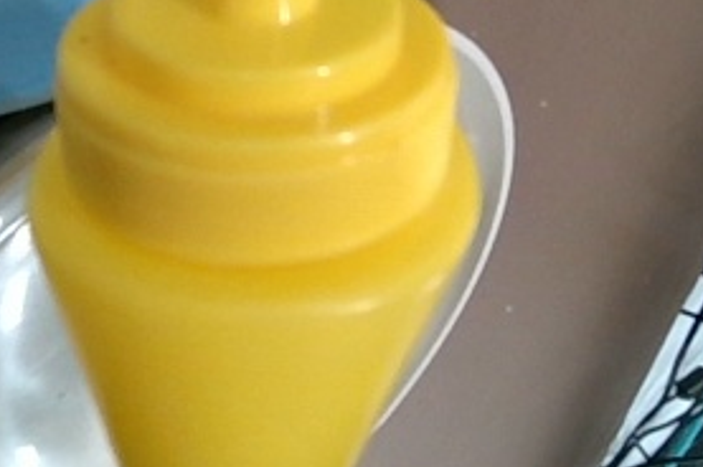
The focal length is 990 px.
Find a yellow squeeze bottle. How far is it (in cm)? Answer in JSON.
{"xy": [255, 191], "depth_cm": 8.1}
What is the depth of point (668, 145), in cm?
43.4
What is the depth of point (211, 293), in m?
0.083
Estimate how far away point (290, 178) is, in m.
0.081
